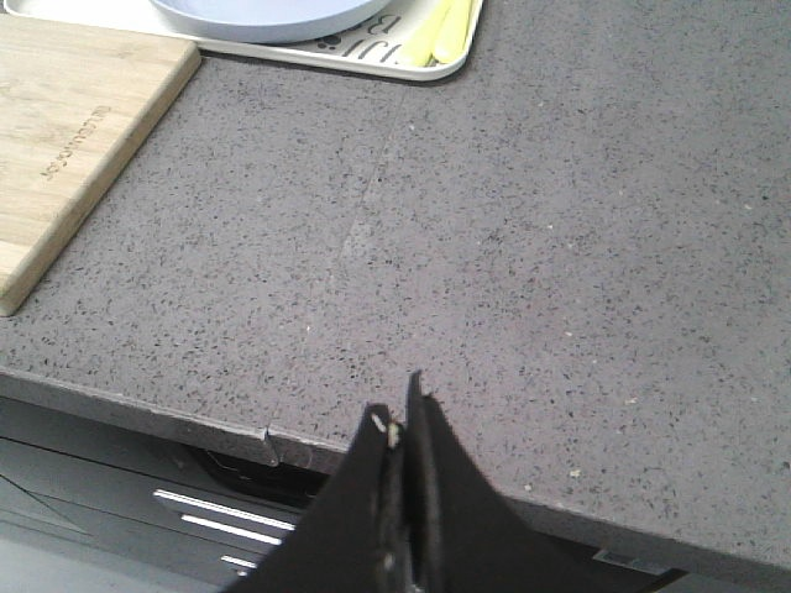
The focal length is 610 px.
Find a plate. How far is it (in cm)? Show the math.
Location: (303, 21)
Opposite edges: (171, 21), (361, 21)
Size in pixels = 361 - 171 = 190 px
Physical size ≈ 14.0 cm
Depth = focal length * physical size / size in pixels = 610 * 14.0 / 190 = 44.9 cm
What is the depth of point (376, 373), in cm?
30.2
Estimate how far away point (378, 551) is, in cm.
6.9
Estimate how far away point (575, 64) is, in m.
0.456
